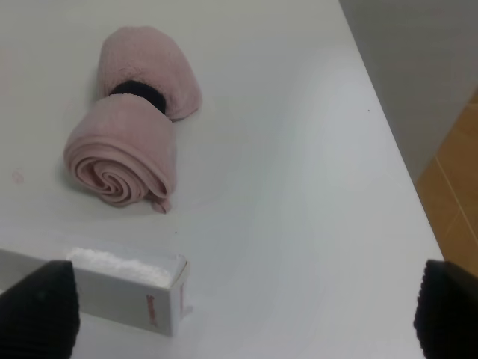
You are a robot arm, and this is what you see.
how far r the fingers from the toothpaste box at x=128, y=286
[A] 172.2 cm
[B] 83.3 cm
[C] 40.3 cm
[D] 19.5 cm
[D] 19.5 cm
